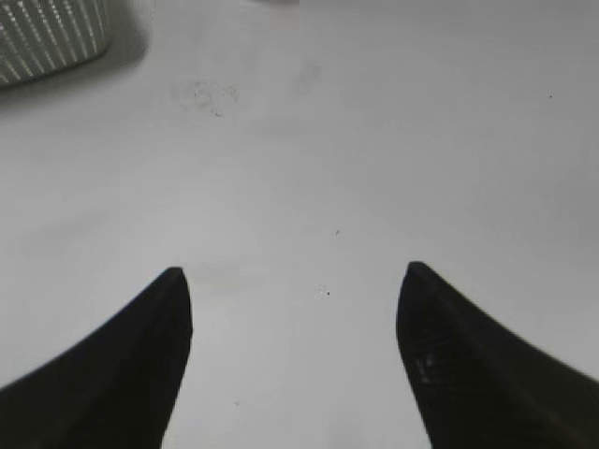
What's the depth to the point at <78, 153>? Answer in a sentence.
The distance between the lens and the point at <78, 153> is 397 millimetres.
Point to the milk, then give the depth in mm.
I'd need a view that shows the milk, and this one doesn't.
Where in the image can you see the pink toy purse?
I don't see the pink toy purse anywhere in the frame.
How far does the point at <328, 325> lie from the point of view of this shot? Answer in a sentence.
From the lens, the point at <328, 325> is about 324 millimetres away.
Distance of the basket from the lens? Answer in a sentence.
In camera coordinates, the basket has a depth of 402 millimetres.
